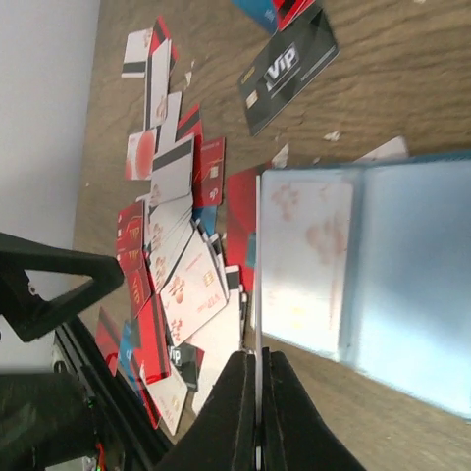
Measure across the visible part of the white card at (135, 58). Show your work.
Actual span ≈ 5.3 cm
Opposite edges: (132, 76), (140, 31)
Span in pixels = √((140 − 132)² + (76 − 31)²) = 46 px
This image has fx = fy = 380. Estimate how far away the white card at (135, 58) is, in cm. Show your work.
Distance from the camera = focal length × actual span / span in pixels = 380 × 5.3 / 46 = 43.8 cm
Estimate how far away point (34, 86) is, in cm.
62.6
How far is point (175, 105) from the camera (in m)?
0.37
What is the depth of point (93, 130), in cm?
59.2
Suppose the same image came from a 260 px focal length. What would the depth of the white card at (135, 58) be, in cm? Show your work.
Distance from the camera = focal length × actual span / span in pixels = 260 × 5.3 / 46 = 30.0 cm
